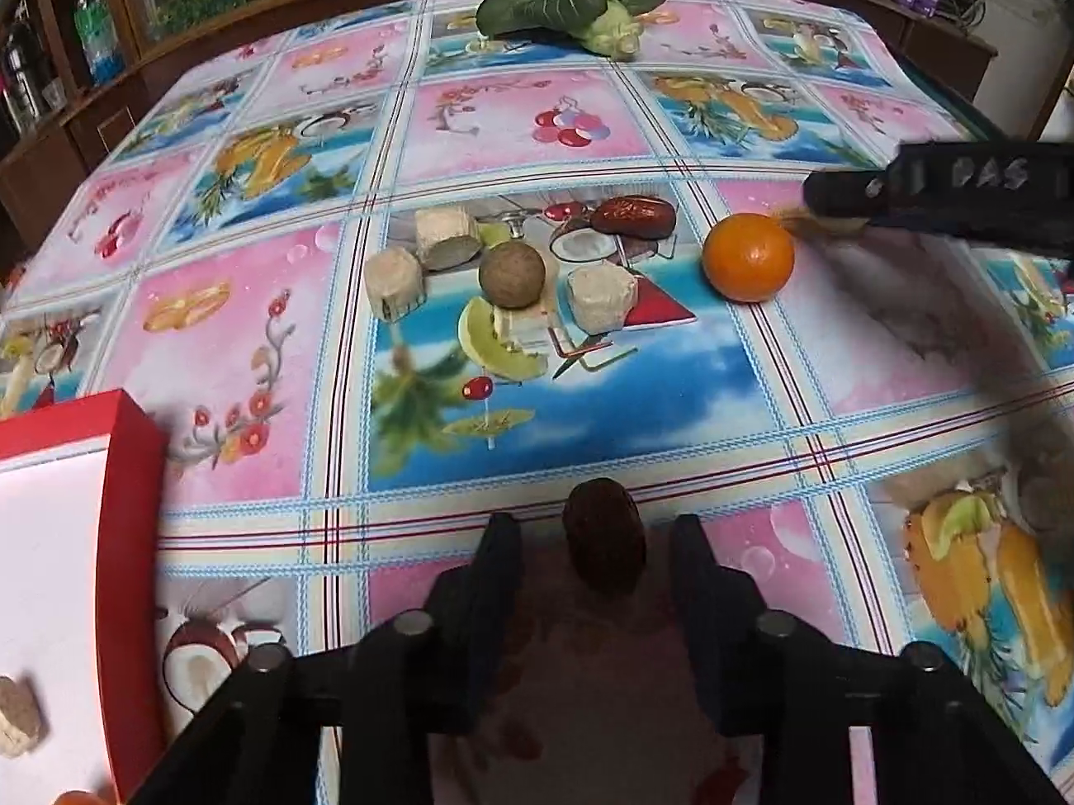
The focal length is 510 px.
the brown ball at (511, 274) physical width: 0.02 m
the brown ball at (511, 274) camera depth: 0.16 m
